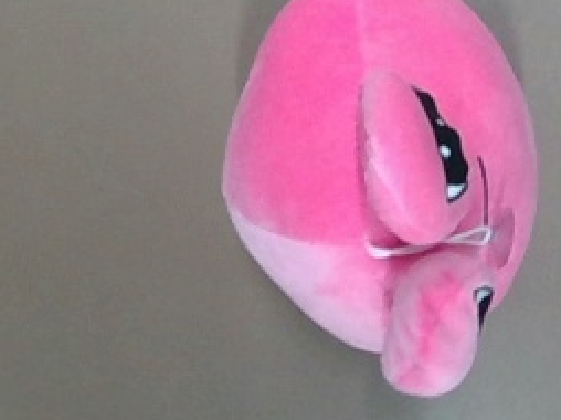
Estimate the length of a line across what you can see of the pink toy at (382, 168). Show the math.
True span: about 15.3 cm
Edge pixels: (310, 315), (465, 4)
Apparent span = sqrt((465 - 310)^2 + (315 - 4)^2) = 347 px
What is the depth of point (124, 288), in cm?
52.8
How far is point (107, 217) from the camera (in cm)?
52.1
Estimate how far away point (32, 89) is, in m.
0.511
